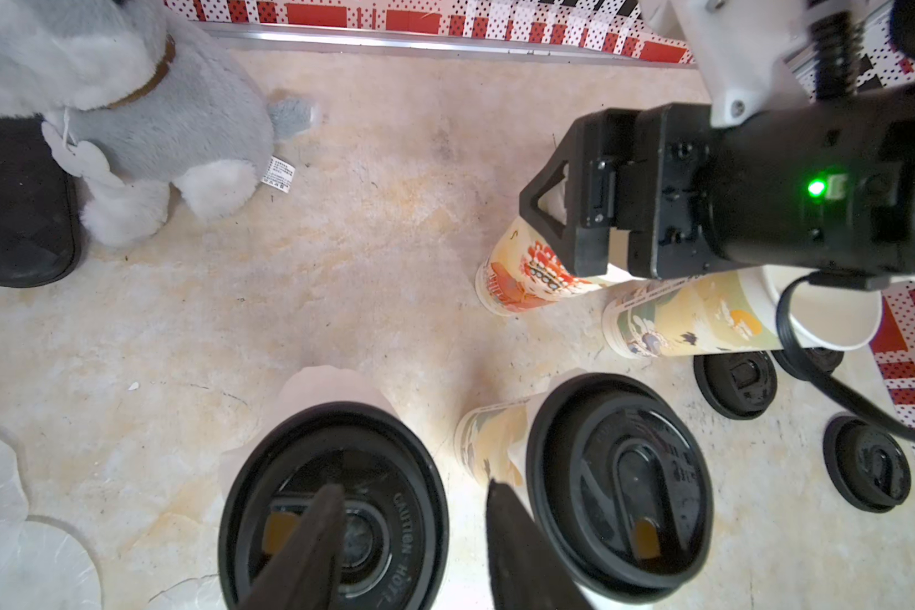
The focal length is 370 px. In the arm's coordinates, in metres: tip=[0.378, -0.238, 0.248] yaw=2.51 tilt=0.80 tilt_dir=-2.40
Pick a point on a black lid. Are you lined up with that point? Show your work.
Black lid: at (405, 528)
Spot straight below the gripper: (387, 477)
Gap right in the picture ≈ 0.007 m
Gap up in the picture ≈ -0.017 m
Picture right, in the arm's axes = (cos(yaw), sin(yaw)) = (cos(2.51), sin(2.51)) = (-0.807, 0.590)
Picture up, in the arm's axes = (-sin(yaw), cos(yaw)) = (-0.590, -0.807)
Move = gap right × picture right + gap up × picture up = 0.007 × (-0.807, 0.590) + (-0.017) × (-0.590, -0.807) = (0.004, 0.018) m
Goal = tip + move = (0.378, -0.238) + (0.004, 0.018) = (0.382, -0.220) m
Length of the move = √(0.004² + 0.018²) = 0.018 m
Lined up (within 0.02 m)? 0.018 < 0.02, so yes
